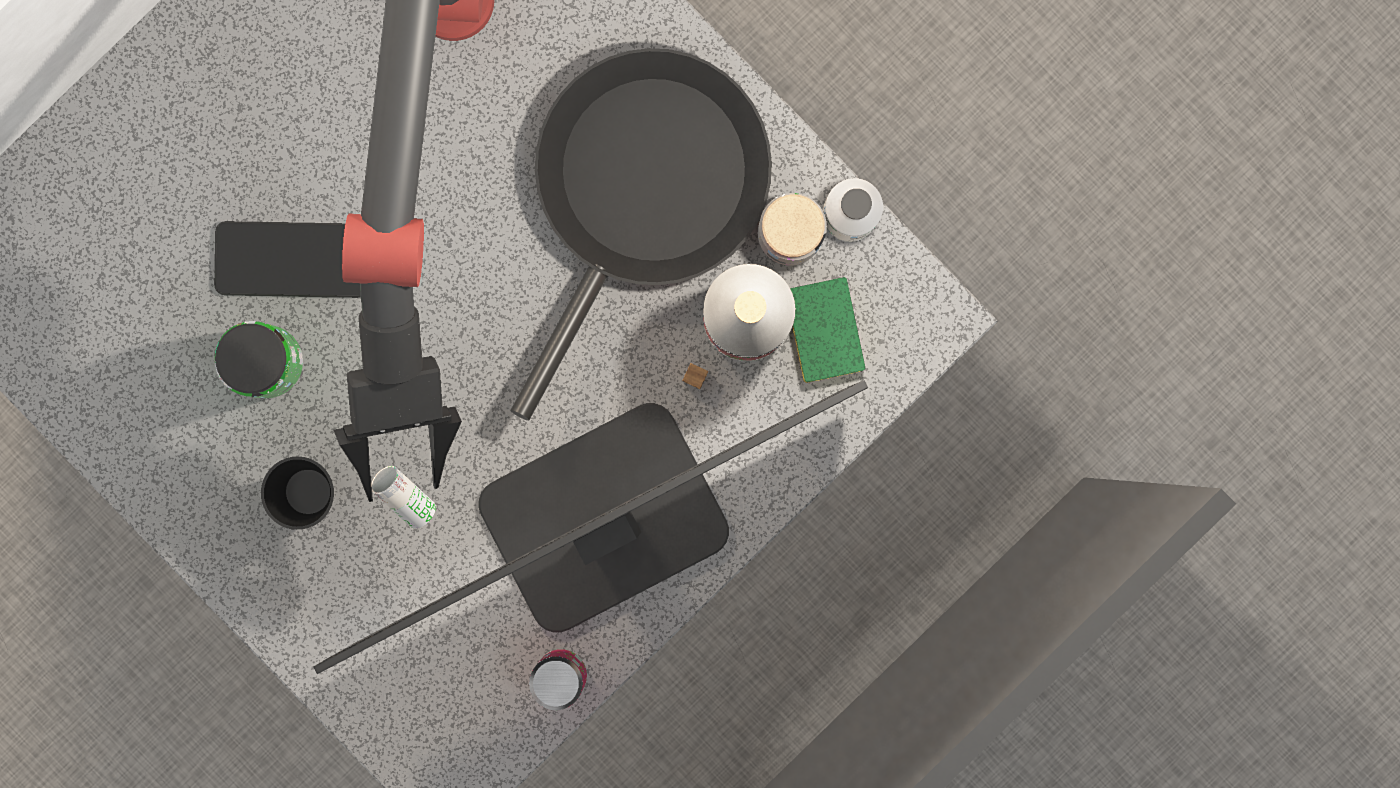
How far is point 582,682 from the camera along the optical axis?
360.3 centimetres

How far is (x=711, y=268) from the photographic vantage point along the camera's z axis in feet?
12.120

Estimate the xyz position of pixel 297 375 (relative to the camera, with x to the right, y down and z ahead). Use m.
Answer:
(-0.408, -0.019, 3.709)

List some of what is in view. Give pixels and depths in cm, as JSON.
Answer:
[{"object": "sponge", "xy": [826, 330], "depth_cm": 370.0}, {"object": "jar", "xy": [792, 229], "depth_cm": 361.0}]

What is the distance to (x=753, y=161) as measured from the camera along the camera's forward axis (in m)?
3.721

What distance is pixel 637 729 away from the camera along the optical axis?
15.040 ft

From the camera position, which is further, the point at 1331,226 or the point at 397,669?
the point at 1331,226

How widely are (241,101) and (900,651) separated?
1.272 meters

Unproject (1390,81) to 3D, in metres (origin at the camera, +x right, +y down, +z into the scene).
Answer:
(0.868, -0.393, 4.596)

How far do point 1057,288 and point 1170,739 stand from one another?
0.583 metres

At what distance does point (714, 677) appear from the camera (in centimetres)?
458.5

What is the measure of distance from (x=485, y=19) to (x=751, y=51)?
0.931 meters

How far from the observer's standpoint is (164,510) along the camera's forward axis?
3.736 m

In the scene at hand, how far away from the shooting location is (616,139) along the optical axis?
373.7 cm

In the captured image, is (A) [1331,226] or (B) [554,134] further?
(A) [1331,226]

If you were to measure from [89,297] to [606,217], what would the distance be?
0.535 m

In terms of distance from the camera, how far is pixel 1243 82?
459.6 cm
